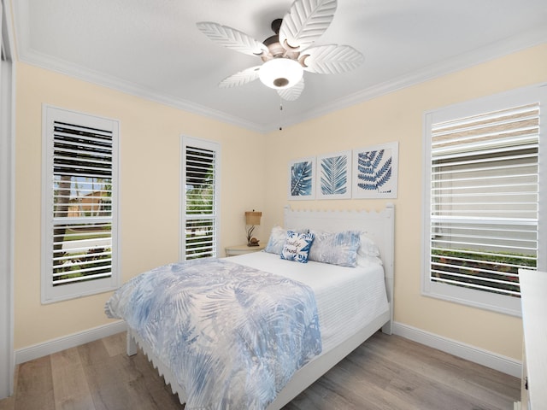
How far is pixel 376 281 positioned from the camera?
8.32 feet

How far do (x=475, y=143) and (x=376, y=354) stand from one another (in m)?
2.01

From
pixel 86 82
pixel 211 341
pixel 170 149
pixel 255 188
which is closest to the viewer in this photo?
pixel 211 341

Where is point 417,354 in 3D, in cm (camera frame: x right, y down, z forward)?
(126, 132, 232)

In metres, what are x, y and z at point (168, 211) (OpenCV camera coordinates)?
(-1.24, 0.08, 3.13)

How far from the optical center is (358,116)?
3.03m

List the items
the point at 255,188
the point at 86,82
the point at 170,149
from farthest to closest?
1. the point at 255,188
2. the point at 170,149
3. the point at 86,82

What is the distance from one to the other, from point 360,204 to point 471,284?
1.24 m

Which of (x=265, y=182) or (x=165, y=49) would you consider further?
(x=265, y=182)

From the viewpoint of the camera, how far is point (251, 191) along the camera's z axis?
13.3 feet

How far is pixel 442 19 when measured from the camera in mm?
1818

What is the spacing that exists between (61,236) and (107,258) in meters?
0.44

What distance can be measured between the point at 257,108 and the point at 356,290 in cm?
249

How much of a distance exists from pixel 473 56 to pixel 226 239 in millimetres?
3259

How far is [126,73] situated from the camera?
255 cm

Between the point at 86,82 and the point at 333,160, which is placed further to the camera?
the point at 333,160

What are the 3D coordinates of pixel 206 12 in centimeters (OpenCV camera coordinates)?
(-45, -129, 177)

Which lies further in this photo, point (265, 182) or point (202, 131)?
point (265, 182)

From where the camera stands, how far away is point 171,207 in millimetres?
3152

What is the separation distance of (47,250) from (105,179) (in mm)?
791

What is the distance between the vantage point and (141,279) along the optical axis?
209 centimetres

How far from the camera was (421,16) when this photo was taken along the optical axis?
1.80 metres

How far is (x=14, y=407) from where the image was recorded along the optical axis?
172cm
